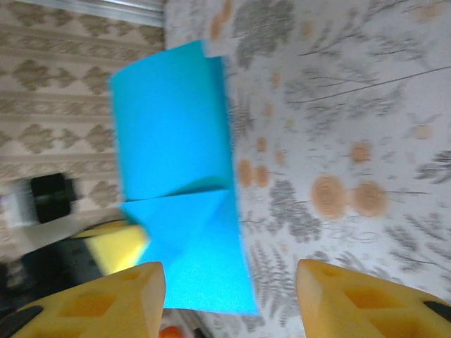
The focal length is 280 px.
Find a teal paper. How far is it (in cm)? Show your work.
Pixel: (170, 105)
Edges: (160, 53), (197, 309)
Apparent size = √((197 - 160)² + (309 - 53)²) = 259 px
True size ≈ 19.2 cm
Depth = focal length × true size / apparent size = 280 × 19.2 / 259 = 20.8 cm
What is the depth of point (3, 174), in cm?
59.8
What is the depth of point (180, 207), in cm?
19.9
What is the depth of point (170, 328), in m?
0.700
